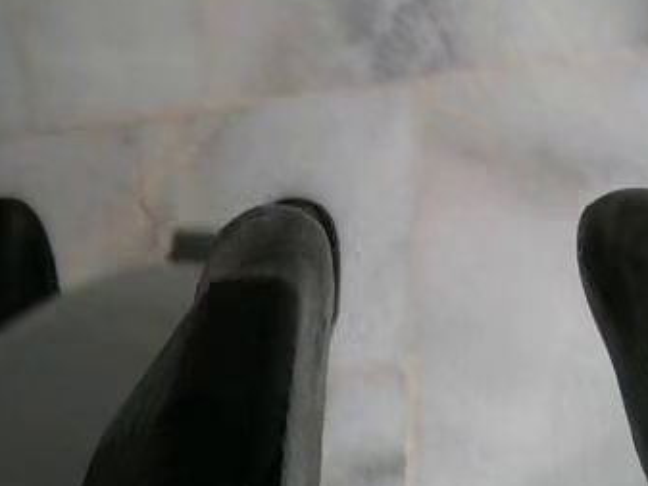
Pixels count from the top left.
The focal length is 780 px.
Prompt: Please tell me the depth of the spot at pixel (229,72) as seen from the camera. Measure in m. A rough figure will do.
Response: The spot at pixel (229,72) sits about 0.62 m away.

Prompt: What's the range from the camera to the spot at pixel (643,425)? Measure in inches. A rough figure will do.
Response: The depth is 3 in.

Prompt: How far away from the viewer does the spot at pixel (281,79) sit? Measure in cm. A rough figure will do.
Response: I'd say 62 cm.

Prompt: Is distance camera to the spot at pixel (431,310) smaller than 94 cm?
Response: Yep

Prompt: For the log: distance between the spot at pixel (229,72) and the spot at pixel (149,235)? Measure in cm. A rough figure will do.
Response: ~15 cm

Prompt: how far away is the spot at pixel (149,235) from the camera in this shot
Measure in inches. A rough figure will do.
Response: Roughly 26 in.

